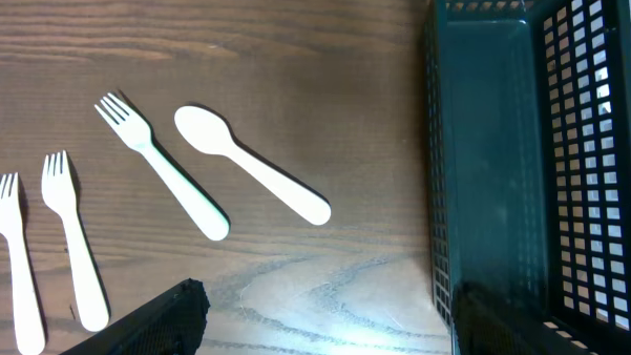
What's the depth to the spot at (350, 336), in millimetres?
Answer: 294 millimetres
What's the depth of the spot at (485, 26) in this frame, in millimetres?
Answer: 304 millimetres
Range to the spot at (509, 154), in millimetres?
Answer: 296 millimetres
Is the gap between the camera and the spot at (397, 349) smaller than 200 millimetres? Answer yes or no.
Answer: no
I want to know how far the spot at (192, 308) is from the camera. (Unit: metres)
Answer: 0.092 metres
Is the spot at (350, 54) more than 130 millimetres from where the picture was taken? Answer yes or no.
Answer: yes
